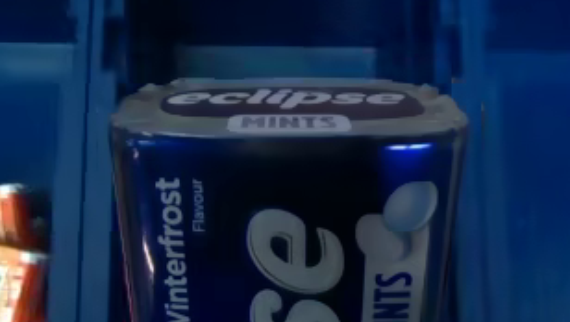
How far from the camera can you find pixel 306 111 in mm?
70

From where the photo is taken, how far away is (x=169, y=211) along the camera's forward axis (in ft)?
0.214

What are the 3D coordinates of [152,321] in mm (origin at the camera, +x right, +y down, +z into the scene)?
(-15, 18, 69)

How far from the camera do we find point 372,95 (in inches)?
3.08

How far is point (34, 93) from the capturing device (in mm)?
229

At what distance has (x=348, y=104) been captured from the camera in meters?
0.073

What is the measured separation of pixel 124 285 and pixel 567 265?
16.9 centimetres

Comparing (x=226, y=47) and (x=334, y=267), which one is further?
(x=226, y=47)

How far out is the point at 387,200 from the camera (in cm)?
6.5

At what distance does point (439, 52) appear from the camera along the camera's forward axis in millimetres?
165

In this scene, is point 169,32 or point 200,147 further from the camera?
point 169,32

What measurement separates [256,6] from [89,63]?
71 mm

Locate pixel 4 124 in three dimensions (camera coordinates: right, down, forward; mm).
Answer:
(-103, -13, 225)

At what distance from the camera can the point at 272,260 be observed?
0.215 feet

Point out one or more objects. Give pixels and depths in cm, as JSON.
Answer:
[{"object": "mint tin", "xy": [289, 308], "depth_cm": 6.7}]

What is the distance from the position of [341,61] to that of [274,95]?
164 millimetres

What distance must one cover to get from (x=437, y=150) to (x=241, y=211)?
22mm
